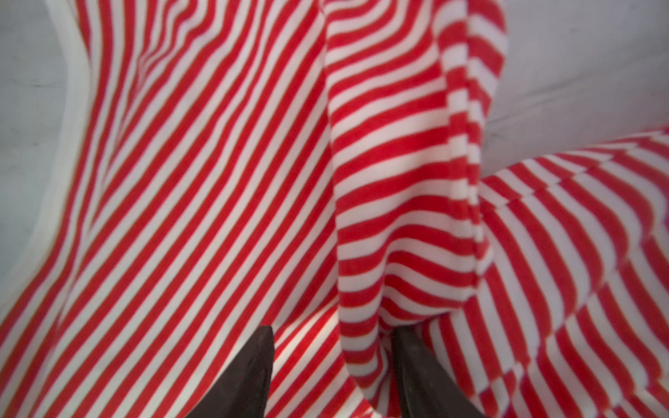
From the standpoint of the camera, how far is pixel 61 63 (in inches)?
4.73

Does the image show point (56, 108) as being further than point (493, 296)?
Yes

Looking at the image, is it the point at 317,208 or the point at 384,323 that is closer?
the point at 384,323

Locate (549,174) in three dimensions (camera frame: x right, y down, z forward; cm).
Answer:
(8.8, -1.0, 9.4)

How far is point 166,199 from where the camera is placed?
118 mm

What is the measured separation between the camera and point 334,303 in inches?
4.60

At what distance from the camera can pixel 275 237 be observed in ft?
0.39

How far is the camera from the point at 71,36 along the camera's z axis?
0.12 m

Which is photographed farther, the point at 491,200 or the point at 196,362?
the point at 196,362

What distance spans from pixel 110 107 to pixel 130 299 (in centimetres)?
9.4

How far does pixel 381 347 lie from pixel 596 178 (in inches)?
4.05

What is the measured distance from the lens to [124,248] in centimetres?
12.1

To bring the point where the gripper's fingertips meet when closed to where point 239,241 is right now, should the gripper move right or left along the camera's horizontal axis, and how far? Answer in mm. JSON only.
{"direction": "left", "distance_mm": 45}

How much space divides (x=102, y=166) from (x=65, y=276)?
6.1 cm

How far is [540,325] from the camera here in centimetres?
8.3

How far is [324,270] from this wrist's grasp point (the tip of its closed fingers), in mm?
29

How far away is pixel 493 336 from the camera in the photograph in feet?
0.27

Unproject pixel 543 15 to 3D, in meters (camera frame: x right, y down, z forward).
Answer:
(0.087, -0.072, 0.096)

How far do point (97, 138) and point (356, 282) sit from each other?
0.493 feet

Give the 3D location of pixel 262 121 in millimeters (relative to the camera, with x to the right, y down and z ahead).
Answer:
(-32, -35, 109)

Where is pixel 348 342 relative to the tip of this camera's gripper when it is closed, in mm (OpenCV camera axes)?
(8, -4, -11)

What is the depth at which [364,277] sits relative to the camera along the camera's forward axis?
0.08 metres

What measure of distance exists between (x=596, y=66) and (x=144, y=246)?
21.8 centimetres

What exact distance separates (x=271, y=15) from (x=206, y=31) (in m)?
0.03

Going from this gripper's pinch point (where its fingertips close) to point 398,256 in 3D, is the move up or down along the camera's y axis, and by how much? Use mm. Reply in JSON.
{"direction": "up", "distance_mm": 31}
